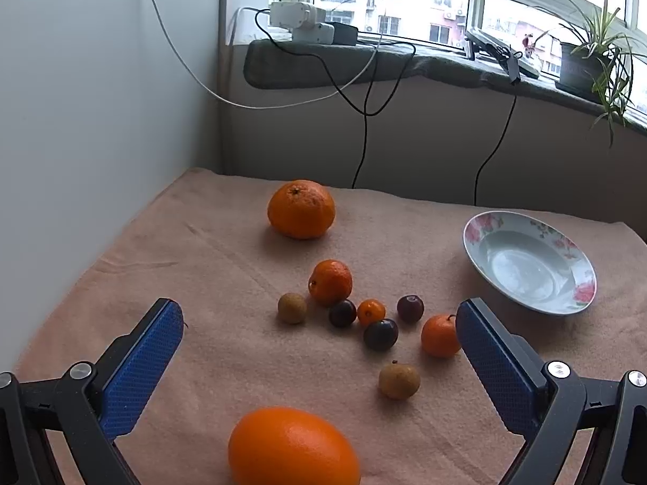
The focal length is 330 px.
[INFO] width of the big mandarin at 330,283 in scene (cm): 3.9
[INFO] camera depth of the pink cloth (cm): 16.0
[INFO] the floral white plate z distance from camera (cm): 33.5
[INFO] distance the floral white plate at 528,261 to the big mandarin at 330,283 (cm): 25.2
